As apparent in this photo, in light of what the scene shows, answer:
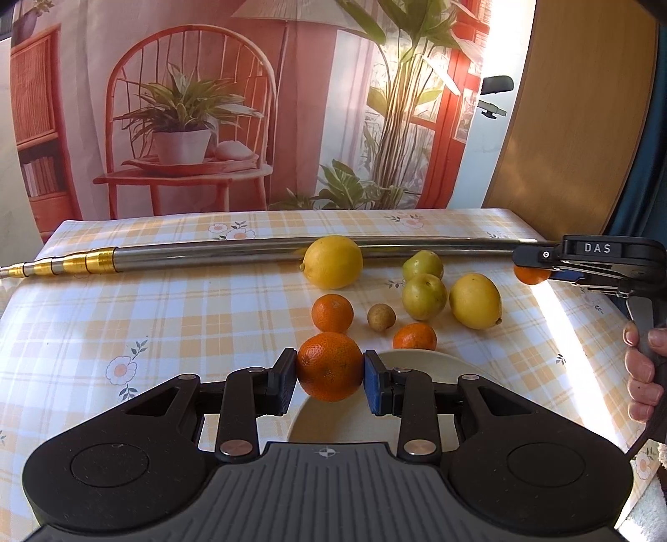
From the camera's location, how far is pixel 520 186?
23.95 inches

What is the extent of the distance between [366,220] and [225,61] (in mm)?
462

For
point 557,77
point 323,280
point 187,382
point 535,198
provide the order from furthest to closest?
1. point 535,198
2. point 557,77
3. point 323,280
4. point 187,382

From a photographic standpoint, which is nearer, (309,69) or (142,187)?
(309,69)

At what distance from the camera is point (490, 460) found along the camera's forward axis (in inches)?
2.01

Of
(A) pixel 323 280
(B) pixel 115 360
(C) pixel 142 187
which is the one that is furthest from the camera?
(C) pixel 142 187

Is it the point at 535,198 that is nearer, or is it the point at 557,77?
the point at 557,77

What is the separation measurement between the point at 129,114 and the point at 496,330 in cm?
80.4

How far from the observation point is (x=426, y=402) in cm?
8.1

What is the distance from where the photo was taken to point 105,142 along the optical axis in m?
0.550

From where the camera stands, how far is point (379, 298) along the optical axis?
335 mm

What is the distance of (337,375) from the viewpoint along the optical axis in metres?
0.135

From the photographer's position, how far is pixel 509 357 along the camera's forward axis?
0.935 ft

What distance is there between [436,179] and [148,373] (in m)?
0.790

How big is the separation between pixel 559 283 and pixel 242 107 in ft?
2.330

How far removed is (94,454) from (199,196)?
2.472 feet

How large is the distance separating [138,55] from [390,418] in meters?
0.779

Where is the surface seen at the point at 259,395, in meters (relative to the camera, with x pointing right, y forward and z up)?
(-0.023, 0.098, -0.038)

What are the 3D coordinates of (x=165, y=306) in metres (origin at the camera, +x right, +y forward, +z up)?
(-0.164, 0.285, -0.025)

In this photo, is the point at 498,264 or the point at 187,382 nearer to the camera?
the point at 187,382

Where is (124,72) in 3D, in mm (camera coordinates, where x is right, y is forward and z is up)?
(-448, 457, 459)

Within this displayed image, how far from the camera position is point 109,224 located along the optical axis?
0.397 m

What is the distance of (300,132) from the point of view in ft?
2.174
